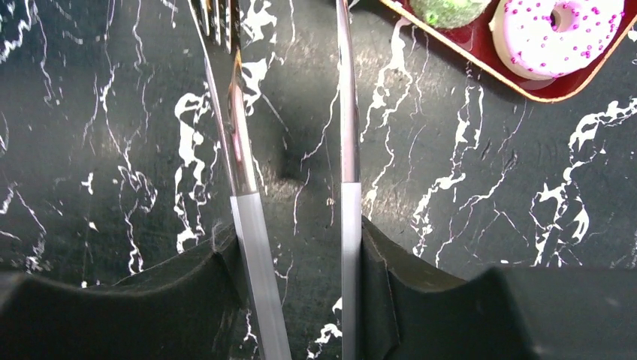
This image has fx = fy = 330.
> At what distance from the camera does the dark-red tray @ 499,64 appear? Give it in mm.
about 217 mm
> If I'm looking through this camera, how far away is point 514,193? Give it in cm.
about 25 cm
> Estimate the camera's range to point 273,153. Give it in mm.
about 240 mm
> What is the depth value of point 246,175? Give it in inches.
about 5 in
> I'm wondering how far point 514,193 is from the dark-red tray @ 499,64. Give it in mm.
about 98 mm
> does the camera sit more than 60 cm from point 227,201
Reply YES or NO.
NO
